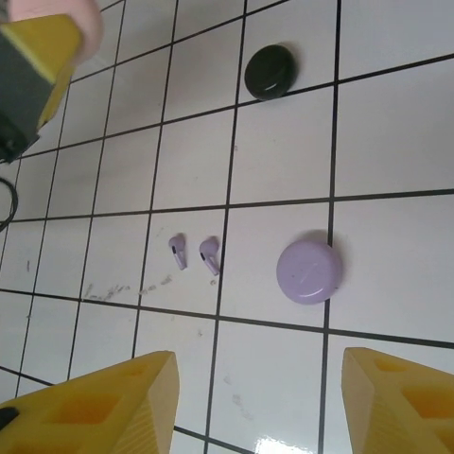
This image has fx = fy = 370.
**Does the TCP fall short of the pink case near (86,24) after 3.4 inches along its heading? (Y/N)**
Y.

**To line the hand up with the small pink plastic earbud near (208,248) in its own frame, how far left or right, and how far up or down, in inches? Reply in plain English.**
Go 1.6 inches left and 3.6 inches down.

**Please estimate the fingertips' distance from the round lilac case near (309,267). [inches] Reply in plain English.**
About 7.2 inches.

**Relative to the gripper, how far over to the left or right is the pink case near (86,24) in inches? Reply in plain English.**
3.9 inches left, more or less.

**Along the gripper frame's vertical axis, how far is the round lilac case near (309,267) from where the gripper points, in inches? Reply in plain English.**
You'd move 2.8 inches down.

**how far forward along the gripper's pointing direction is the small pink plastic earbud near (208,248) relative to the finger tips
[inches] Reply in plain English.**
8.9 inches more.

